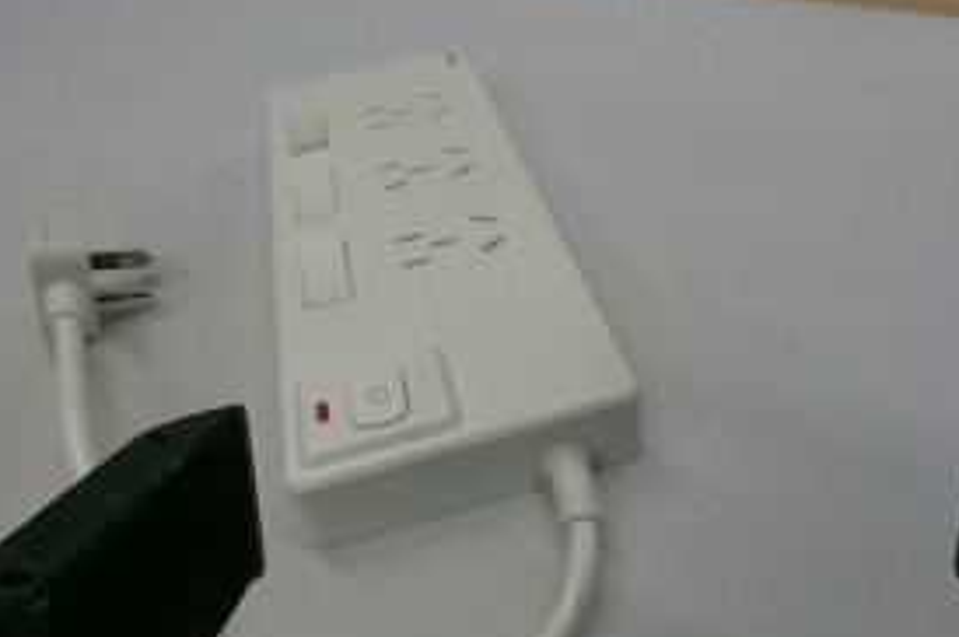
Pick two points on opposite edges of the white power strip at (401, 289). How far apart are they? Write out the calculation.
Physical size ≈ 8.2 cm
Edge pixels: (281, 324), (560, 245)
Size in the image = √((560 - 281)² + (324 - 245)²) = 290 px
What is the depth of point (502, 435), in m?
0.178
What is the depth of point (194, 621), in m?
0.080
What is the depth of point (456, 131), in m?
0.273
